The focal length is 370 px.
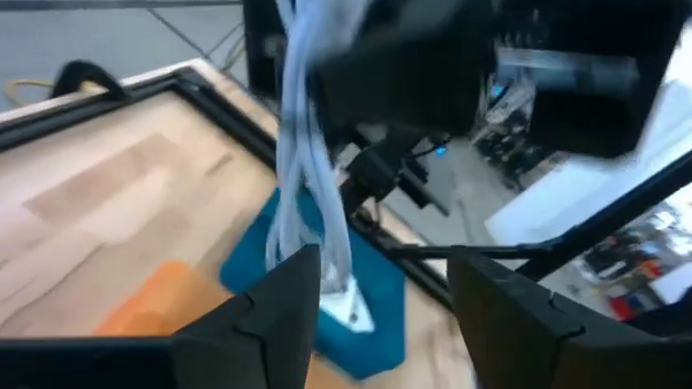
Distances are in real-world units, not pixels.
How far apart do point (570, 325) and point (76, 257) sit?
0.409 m

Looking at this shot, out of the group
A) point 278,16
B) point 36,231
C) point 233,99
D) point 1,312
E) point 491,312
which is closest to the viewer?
point 491,312

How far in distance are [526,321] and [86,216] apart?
43.8cm

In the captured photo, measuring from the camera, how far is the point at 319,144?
4.47 inches

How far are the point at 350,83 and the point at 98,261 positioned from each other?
0.360 meters

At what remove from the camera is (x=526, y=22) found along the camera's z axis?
141mm

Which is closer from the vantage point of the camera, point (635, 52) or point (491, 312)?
point (491, 312)

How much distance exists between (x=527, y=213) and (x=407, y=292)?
3709mm

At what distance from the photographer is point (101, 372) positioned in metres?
0.035

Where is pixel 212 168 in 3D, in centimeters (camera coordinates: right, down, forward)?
(-20.6, -4.0, 57.9)

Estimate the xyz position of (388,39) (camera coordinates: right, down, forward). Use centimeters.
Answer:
(1.3, -4.7, 11.2)

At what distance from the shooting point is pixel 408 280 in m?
0.746

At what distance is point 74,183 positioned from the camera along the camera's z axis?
0.402 metres

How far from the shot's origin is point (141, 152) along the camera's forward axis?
501mm

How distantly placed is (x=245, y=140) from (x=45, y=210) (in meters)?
0.356

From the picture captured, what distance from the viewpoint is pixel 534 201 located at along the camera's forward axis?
389.7cm

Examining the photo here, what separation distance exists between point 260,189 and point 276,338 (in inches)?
22.71

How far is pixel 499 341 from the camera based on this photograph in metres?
0.076

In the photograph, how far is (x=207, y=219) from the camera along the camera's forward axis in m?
0.498

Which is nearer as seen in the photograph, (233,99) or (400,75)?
(400,75)

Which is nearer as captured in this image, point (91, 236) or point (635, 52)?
point (635, 52)

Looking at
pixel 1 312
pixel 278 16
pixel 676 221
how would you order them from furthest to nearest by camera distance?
pixel 676 221, pixel 1 312, pixel 278 16

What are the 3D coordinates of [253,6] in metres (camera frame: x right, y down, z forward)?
(-0.047, -0.097, 0.192)
